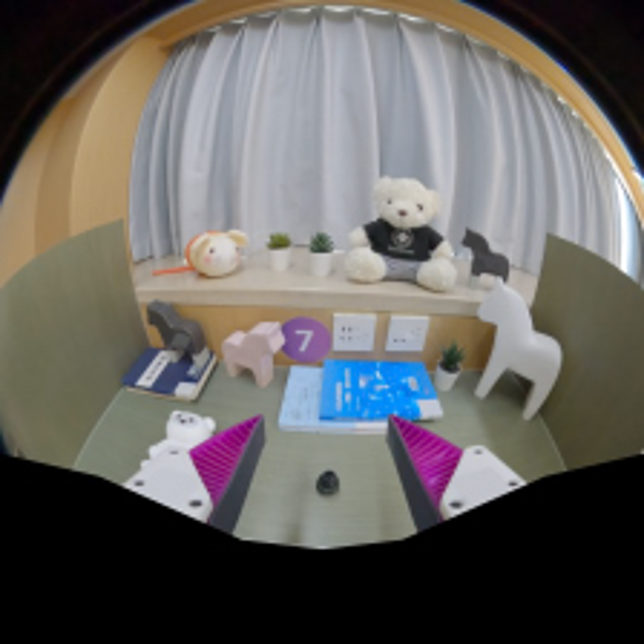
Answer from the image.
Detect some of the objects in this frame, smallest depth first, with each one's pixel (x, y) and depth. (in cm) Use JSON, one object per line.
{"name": "small black object", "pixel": [329, 481], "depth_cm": 29.2}
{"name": "white bear figurine", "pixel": [185, 429], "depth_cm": 33.7}
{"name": "white horse figurine", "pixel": [518, 349], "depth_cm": 38.3}
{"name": "light blue book", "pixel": [300, 401], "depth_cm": 47.7}
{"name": "pink animal figurine", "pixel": [254, 349], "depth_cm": 47.8}
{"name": "small black object", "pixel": [176, 332], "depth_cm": 48.7}
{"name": "blue book", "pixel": [352, 389], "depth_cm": 49.1}
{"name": "small potted plant", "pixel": [447, 372], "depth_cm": 49.2}
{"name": "dark blue notebook", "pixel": [153, 372], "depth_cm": 49.8}
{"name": "dark gray horse figurine", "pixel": [484, 260], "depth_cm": 51.0}
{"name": "white teddy bear", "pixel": [401, 242], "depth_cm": 51.7}
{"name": "white wall socket", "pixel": [403, 332], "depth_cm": 52.5}
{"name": "plush mouse toy", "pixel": [208, 254], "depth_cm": 52.6}
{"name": "white wall socket", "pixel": [352, 332], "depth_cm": 53.3}
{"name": "small potted plant", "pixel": [320, 242], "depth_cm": 55.0}
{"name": "small potted plant", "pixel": [277, 242], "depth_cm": 59.6}

